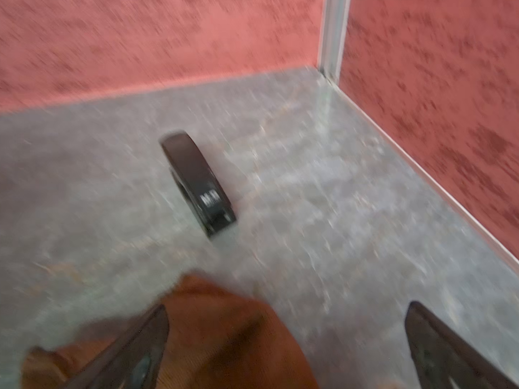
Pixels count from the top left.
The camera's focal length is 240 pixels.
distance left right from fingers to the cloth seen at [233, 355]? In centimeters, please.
Left 3.2 cm
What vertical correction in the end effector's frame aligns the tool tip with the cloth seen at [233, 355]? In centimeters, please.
Down 7.3 cm
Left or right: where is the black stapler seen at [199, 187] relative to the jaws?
Left
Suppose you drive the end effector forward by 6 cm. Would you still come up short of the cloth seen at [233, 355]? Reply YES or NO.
NO
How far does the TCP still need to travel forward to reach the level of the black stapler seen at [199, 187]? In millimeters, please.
124 mm
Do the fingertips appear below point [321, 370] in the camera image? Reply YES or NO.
NO
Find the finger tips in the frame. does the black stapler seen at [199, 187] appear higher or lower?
Higher
